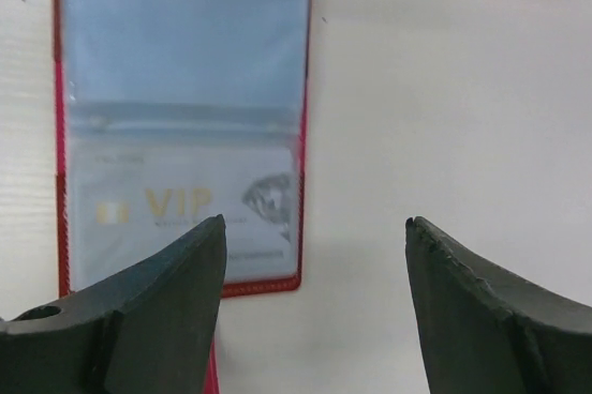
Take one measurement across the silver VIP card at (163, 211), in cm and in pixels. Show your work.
Physical span ≈ 9.4 cm
Edges: (67, 216), (297, 205)
Span in the image = sqrt((297 - 67)^2 + (216 - 205)^2) = 230 px
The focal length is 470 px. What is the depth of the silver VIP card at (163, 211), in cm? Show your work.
Distance from the camera = focal length * physical span / span in the image = 470 * 9.4 / 230 = 19.2 cm
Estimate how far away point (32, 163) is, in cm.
18.0
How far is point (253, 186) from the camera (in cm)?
20.4
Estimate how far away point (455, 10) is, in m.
0.242
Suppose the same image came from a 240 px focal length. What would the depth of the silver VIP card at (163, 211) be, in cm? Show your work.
Distance from the camera = focal length * physical span / span in the image = 240 * 9.4 / 230 = 9.8 cm
